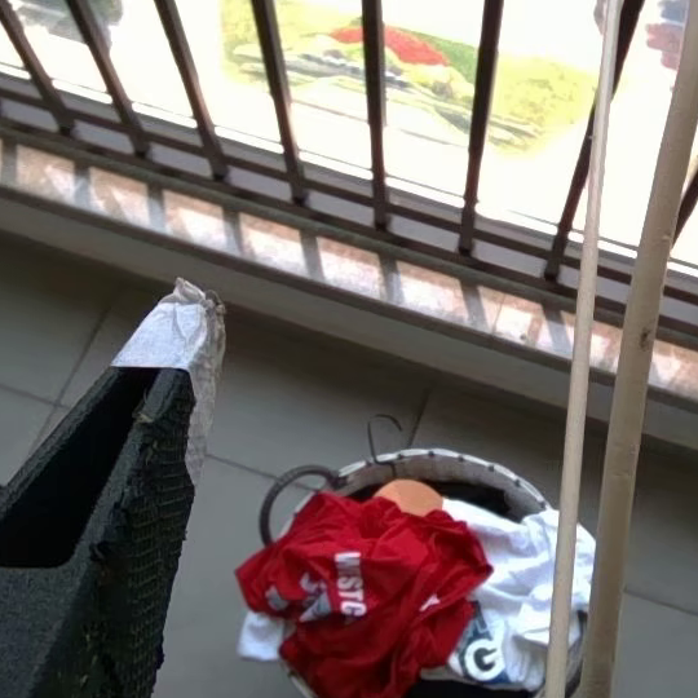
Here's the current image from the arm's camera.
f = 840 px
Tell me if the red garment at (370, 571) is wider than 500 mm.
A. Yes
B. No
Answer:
B
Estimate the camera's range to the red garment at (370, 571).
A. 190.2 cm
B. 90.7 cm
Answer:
B
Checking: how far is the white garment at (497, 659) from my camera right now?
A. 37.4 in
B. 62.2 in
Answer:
A
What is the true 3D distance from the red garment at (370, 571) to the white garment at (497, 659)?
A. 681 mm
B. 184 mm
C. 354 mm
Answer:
B
